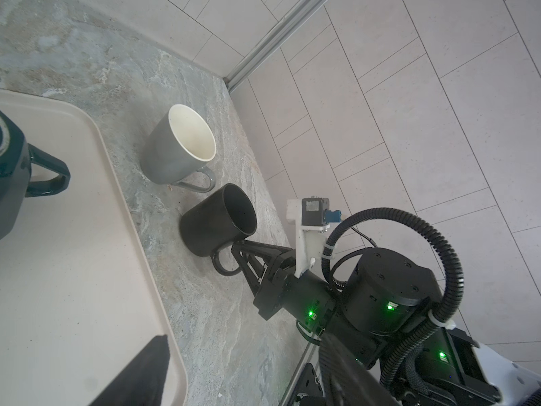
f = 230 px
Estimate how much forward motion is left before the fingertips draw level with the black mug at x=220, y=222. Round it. 0.23m in the pointing direction.
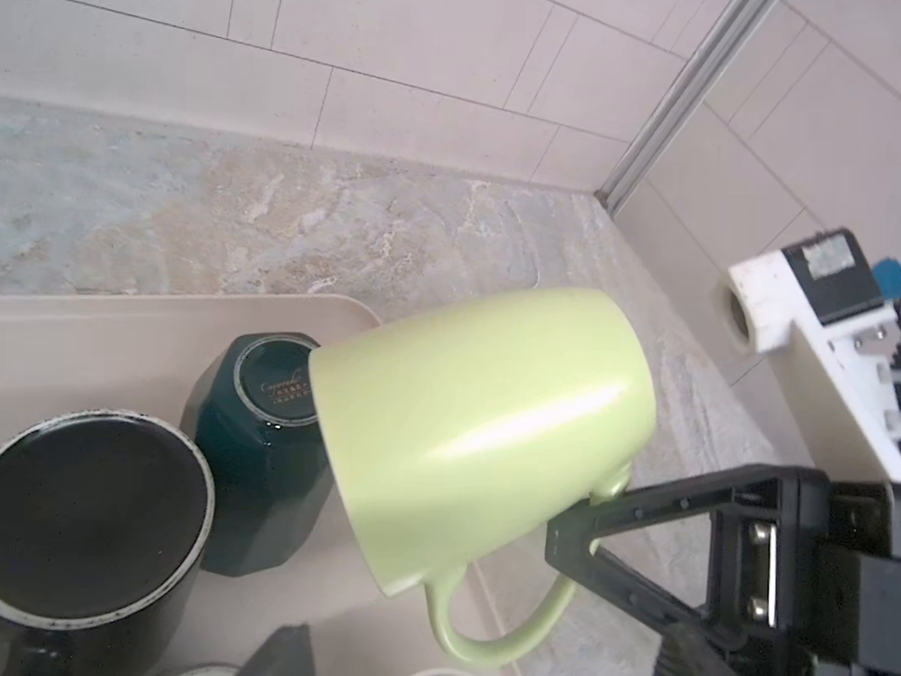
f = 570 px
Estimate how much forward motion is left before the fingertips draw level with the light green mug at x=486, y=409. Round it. 0.08m in the pointing direction.
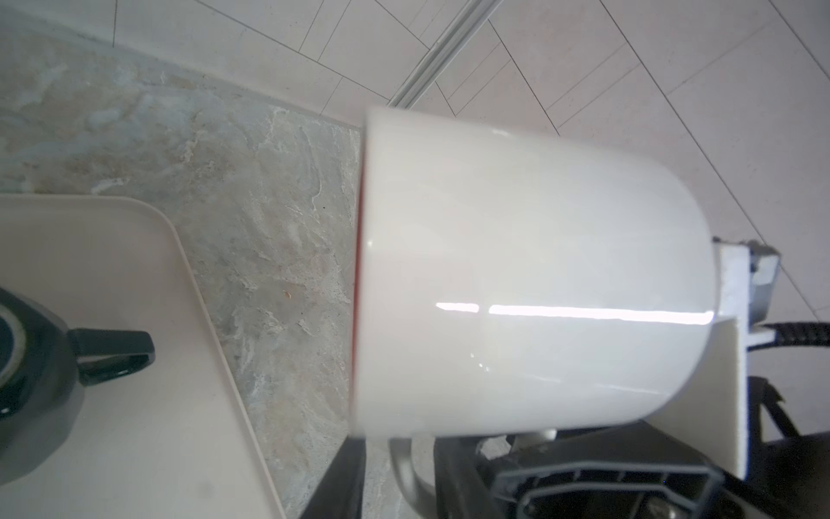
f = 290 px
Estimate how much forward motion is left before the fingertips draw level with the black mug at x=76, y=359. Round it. 0.05m in the pointing direction.
